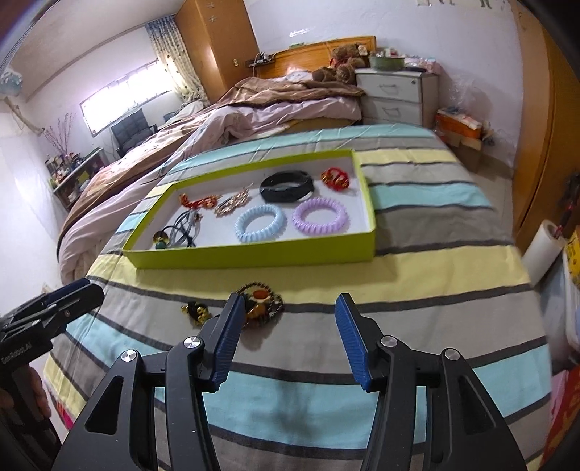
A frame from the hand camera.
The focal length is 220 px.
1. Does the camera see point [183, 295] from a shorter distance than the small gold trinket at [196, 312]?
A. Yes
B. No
B
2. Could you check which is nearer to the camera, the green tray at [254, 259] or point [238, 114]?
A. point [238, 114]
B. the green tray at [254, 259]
B
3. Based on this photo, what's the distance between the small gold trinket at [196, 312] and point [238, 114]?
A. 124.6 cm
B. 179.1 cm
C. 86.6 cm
C
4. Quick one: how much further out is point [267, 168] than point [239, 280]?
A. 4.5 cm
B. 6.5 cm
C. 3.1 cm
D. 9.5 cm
D
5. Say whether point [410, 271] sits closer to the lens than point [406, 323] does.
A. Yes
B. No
B
